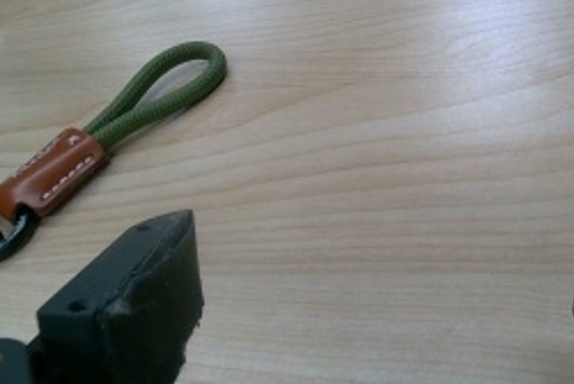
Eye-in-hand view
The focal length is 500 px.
Q: Which horizontal direction should the orange leather tag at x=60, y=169 be moved so that it is in the centre of the image, not off to one side?
A: right
Q: Assess: is the orange leather tag too wide for a finger spread of 2 inches?
A: no
